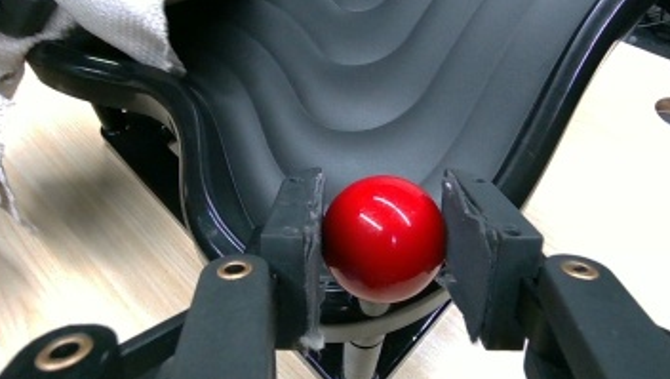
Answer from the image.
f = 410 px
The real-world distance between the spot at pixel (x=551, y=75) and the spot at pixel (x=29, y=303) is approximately 28.7 cm.
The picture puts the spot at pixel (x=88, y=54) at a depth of 19.1 cm.
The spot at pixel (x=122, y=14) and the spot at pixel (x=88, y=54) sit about 3.2 cm from each other.
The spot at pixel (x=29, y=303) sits 24.1 cm from the camera.
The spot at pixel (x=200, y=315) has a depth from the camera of 6.0 cm.
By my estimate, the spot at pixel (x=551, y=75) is 12.9 cm from the camera.
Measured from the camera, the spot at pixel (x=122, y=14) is 17.4 cm away.
